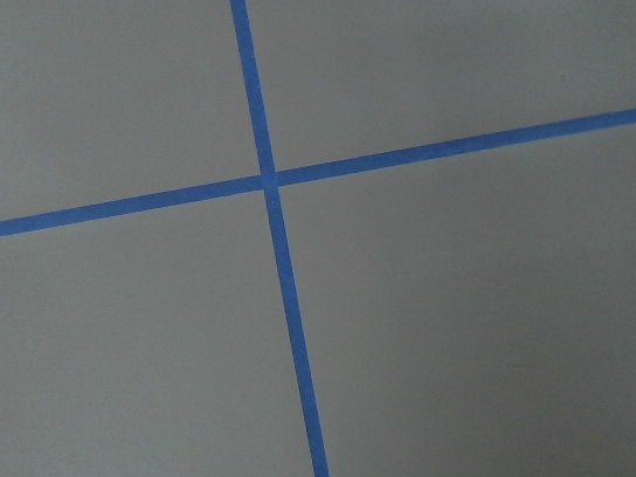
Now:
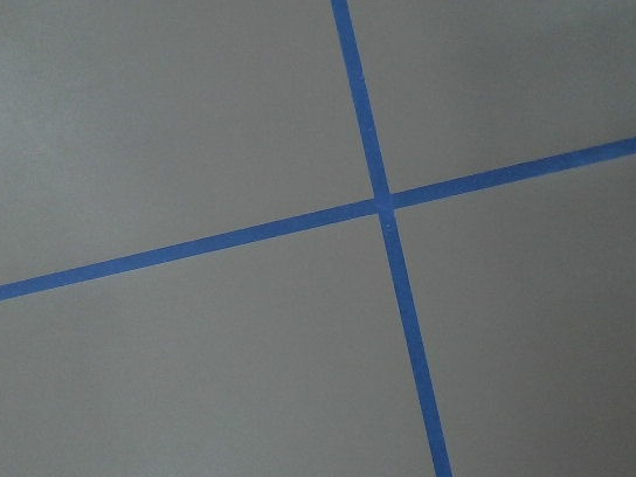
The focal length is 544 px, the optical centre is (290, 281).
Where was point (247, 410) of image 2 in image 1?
[130, 376]
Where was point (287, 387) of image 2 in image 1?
[170, 354]
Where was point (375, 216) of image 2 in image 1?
[261, 192]
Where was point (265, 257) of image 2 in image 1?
[153, 227]
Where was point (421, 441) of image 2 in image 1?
[295, 405]
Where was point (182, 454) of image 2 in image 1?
[64, 418]
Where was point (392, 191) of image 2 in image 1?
[277, 169]
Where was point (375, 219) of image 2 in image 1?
[261, 195]
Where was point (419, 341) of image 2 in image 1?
[297, 313]
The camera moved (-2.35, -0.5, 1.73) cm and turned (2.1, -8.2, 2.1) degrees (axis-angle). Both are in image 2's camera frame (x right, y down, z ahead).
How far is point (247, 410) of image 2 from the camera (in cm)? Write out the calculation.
Same point in image 1: (130, 376)
Lens distortion: small
Without the rotation = (130, 376) rotated by (-2.1, 8.2, -2.1) degrees = (215, 398)
Parallax in x = 215 − 247 = -32 px
Pixels from centre = 215 − 290 = -75 px
Depth = (focal length × move right − pixels from centre × move ahead) / parallax = (544 × (-2.35) − (-75) × 1.73) / (-32) = (-1278.4 − (-129.75)) / (-32) = -1148.65 / (-32) = 35.9 cm
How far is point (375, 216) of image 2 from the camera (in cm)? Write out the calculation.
Same point in image 1: (261, 192)
Lens distortion: small
Without the rotation = (261, 192) rotated by (-2.1, 8.2, -2.1) degrees = (336, 212)
Parallax in x = 336 − 375 = -39 px
Pixels from centre = 336 − 290 = 46 px
Depth = (focal length × move right − pixels from centre × move ahead) / parallax = (544 × (-2.35) − 46 × 1.73) / (-39) = (-1278.4 − 79.58) / (-39) = -1357.98 / (-39) = 34.8 cm
